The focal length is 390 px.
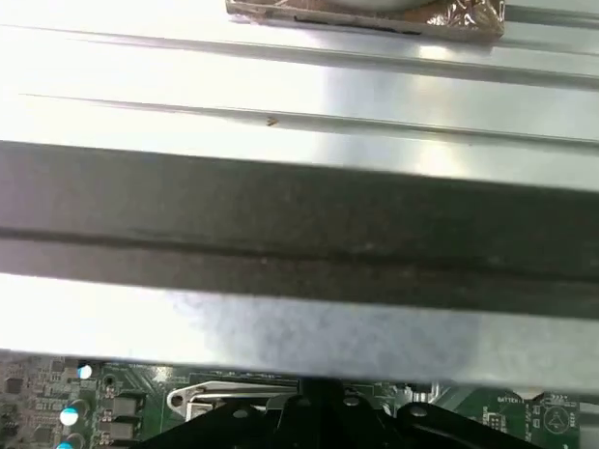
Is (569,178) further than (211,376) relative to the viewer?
Yes

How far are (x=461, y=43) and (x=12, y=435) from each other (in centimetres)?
30.6

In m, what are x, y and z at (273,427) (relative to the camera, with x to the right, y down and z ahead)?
(-0.007, 0.057, 0.106)

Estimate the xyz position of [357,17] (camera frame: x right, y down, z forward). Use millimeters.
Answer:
(33, -116, 216)

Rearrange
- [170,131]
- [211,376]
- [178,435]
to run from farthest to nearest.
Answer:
[170,131] → [211,376] → [178,435]

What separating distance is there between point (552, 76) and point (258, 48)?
174mm

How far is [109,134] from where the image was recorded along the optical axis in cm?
20.9

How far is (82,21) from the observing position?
8.42 inches

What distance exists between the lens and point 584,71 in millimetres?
229

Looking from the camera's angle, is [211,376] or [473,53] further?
[473,53]

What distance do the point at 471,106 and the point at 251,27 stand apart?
135 millimetres

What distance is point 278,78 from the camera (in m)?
0.218

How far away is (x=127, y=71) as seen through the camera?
214 millimetres

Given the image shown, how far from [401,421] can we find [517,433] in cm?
11.3

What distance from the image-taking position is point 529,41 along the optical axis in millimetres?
229

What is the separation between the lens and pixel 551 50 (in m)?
0.229

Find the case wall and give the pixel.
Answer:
[297,225]

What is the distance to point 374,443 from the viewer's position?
8.8 centimetres
